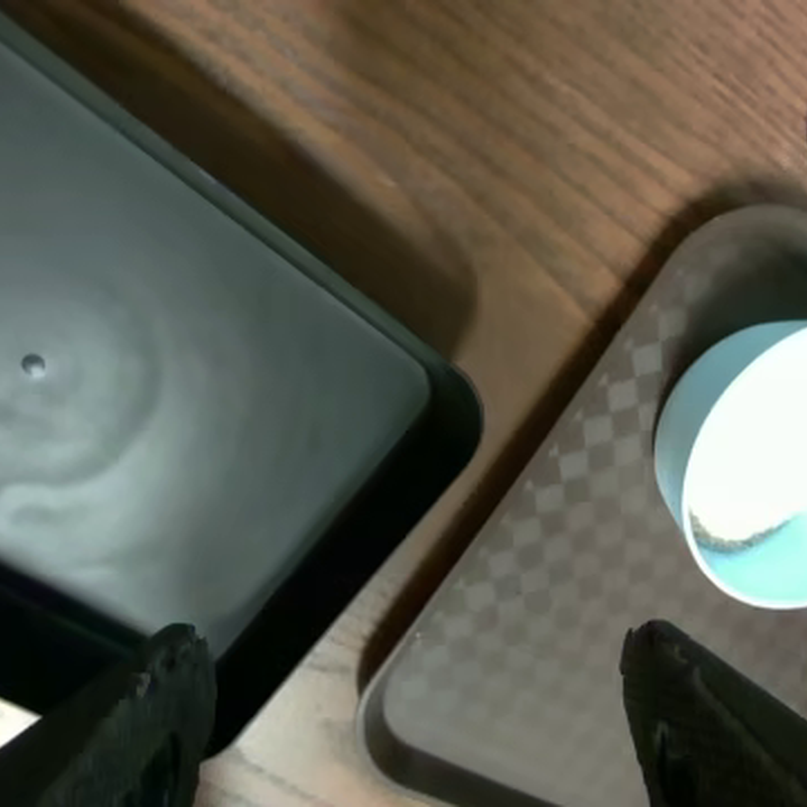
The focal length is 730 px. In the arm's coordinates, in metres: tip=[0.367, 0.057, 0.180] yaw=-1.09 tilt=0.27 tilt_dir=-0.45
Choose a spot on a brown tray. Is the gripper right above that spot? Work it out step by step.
Brown tray: pixel (492, 713)
Going straight down, the gripper lands at: (300, 350)
Error right in the image ~ 0.082 m
Error up in the image ~ -0.179 m
Image right, in the arm's axes = (cos(yaw), sin(yaw)) = (cos(-1.09), sin(-1.09)) = (0.462, -0.887)
Image up, in the arm's axes = (-sin(yaw), cos(yaw)) = (0.887, 0.462)
Move = error right * image right + error up * image up = 0.082 * (0.462, -0.887) + (-0.179) * (0.887, 0.462) = (-0.121, -0.155) m
New position = tip + move = (0.367, 0.057) + (-0.121, -0.155) = (0.246, -0.098) m
Length of the move = sqrt((-0.121)**2 + (-0.155)**2) = 0.197 m
Lined up (within 0.02 m)? 0.197 >= 0.02, so no
